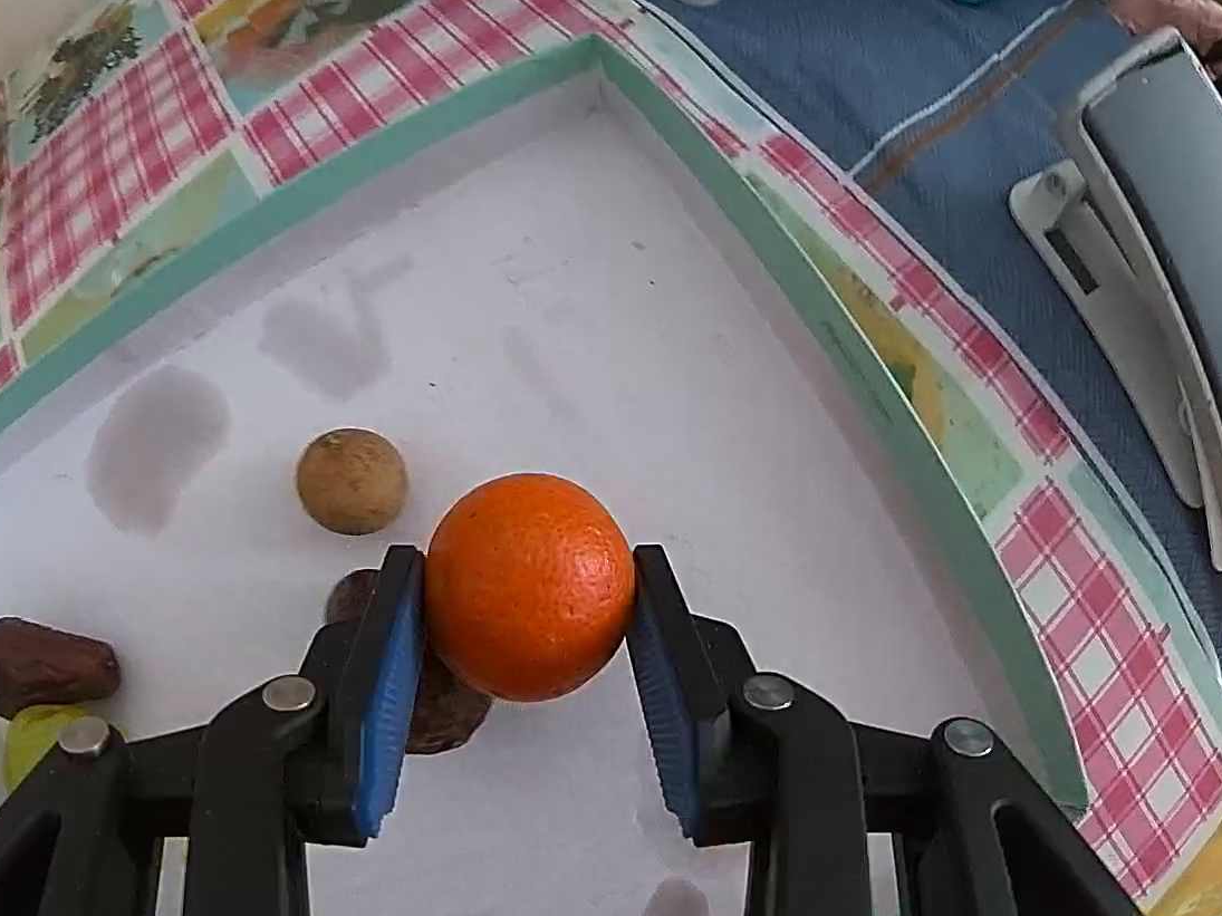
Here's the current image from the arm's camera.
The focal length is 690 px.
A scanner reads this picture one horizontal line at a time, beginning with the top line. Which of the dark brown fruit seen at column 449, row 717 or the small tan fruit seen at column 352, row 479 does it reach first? the small tan fruit
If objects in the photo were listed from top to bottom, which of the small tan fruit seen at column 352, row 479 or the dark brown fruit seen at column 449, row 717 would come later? the dark brown fruit
